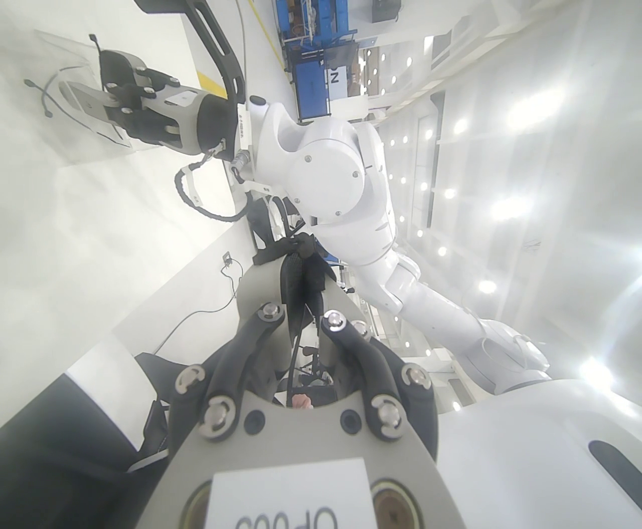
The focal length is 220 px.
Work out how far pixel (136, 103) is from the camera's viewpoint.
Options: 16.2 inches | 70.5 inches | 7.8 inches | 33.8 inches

7.8 inches

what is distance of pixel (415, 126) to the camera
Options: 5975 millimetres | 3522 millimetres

5975 millimetres

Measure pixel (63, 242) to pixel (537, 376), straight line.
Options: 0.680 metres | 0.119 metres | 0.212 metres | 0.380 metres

0.680 metres

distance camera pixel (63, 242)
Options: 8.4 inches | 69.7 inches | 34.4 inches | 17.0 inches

8.4 inches

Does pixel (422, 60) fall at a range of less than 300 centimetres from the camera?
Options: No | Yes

No

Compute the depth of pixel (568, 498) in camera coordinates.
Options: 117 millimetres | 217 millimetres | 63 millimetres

217 millimetres

